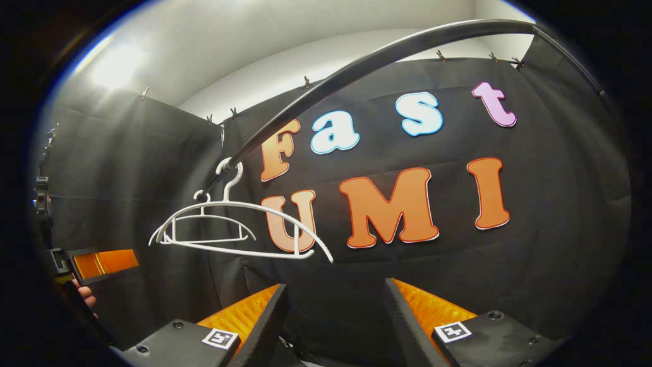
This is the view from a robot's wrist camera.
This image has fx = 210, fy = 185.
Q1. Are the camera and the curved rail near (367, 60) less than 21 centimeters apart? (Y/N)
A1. Y.

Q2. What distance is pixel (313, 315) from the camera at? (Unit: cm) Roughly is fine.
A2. 87

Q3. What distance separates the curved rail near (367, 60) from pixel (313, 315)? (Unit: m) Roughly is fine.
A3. 1.18

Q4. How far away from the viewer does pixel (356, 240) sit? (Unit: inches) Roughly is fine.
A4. 32

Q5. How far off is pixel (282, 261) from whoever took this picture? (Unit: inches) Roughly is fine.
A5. 39

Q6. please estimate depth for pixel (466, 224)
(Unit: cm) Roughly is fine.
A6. 63

